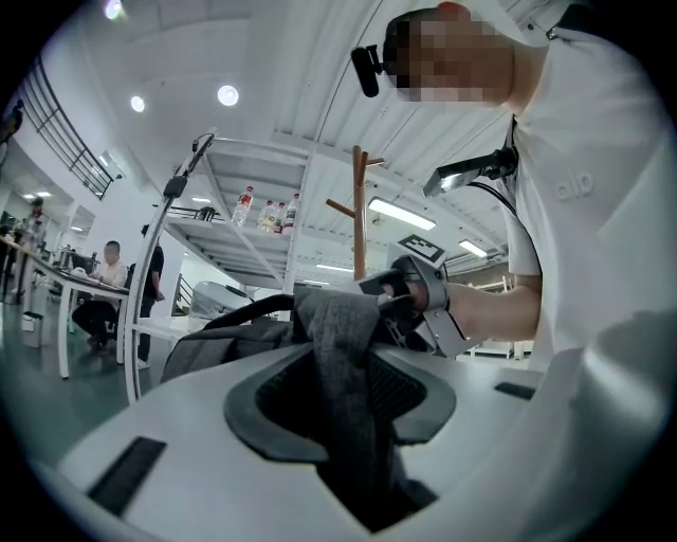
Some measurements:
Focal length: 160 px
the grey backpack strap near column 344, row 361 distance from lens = 4 in
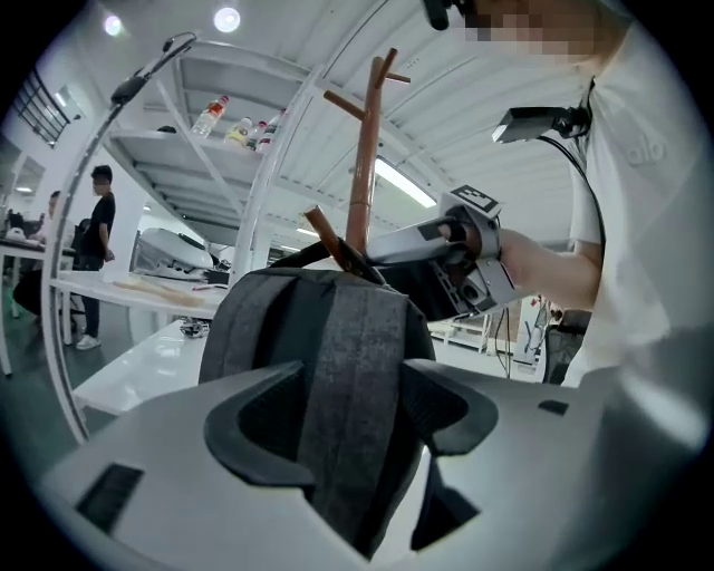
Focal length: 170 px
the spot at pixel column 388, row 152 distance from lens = 69 in
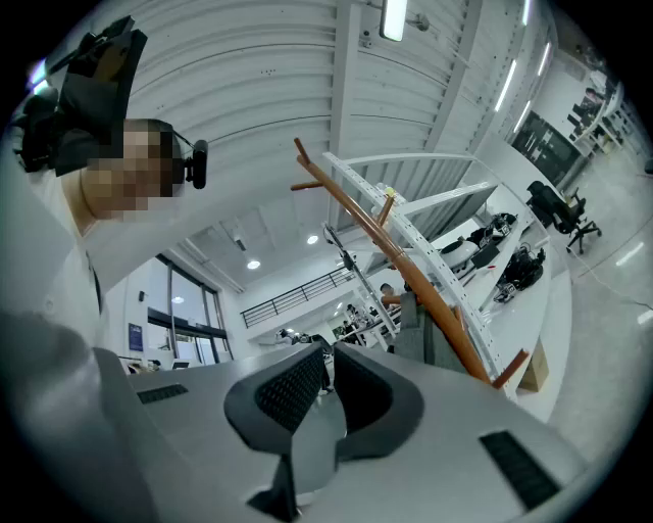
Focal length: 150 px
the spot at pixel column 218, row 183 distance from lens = 50 in
